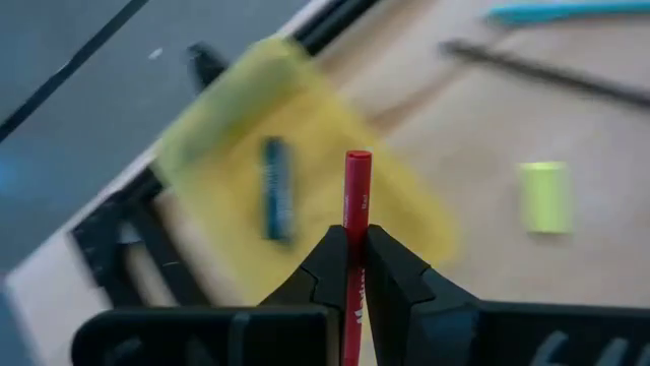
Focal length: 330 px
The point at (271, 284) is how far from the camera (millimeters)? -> 266 mm.
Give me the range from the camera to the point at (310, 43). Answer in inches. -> 11.0 in.
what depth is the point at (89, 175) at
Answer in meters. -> 1.401 m.
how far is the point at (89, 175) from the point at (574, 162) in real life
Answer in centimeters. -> 167.3 cm.
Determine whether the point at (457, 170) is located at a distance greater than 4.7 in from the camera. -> Yes.
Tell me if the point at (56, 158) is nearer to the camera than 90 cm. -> No.
